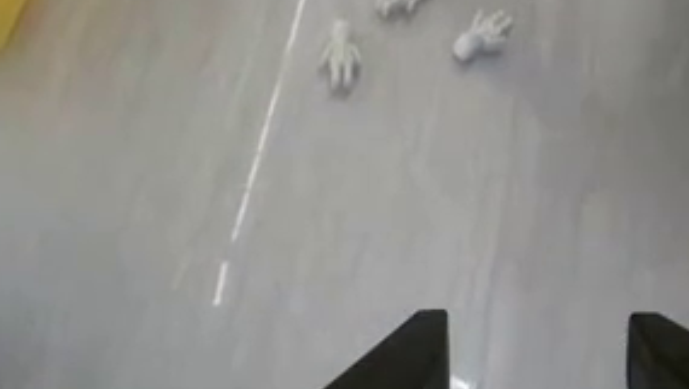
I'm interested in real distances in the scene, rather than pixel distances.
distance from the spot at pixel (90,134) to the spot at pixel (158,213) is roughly two inches
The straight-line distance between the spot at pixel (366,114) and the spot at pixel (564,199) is four inches.
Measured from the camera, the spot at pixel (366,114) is fifteen inches away.
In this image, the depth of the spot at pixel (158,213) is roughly fourteen inches.
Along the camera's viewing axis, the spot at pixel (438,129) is fifteen inches out.
